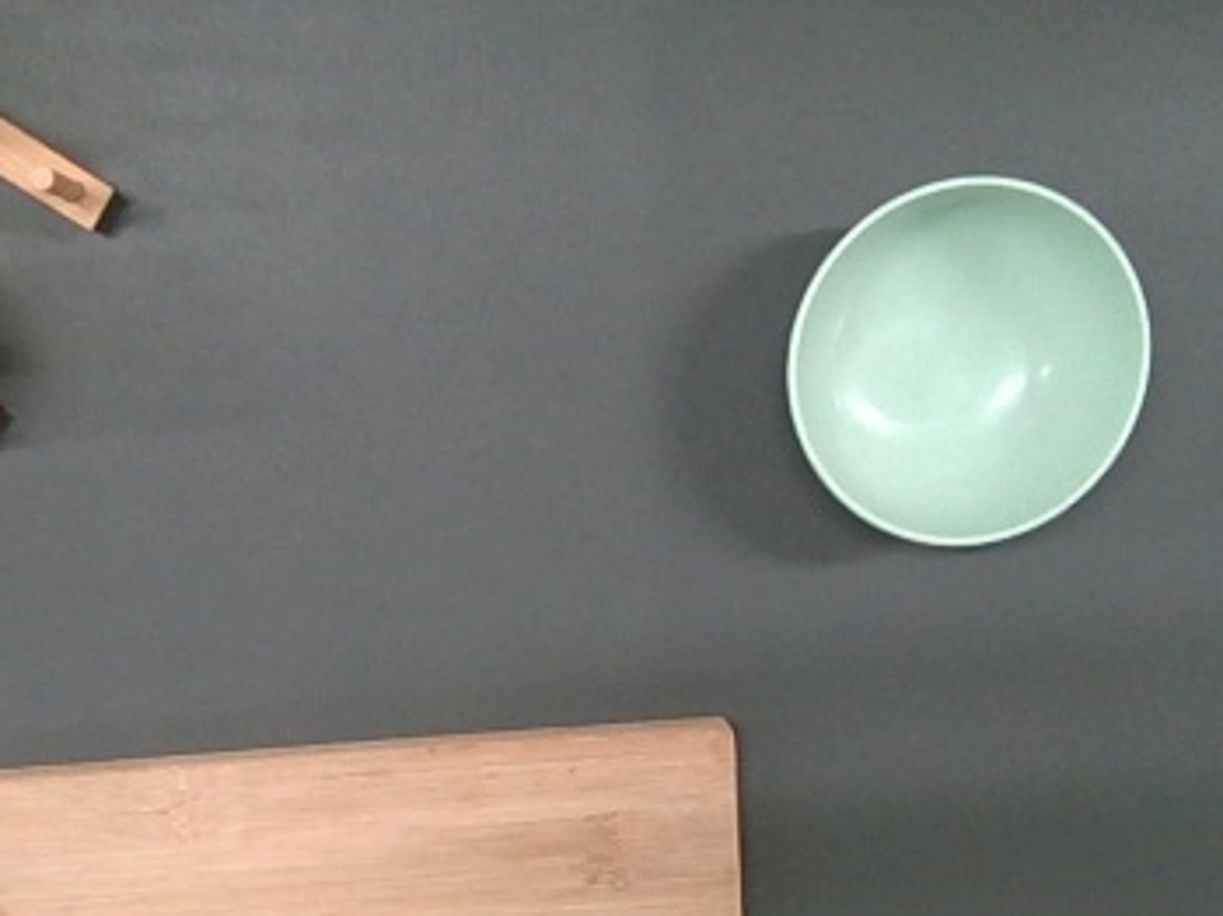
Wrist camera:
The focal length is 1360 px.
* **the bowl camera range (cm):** 54.0
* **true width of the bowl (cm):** 13.1
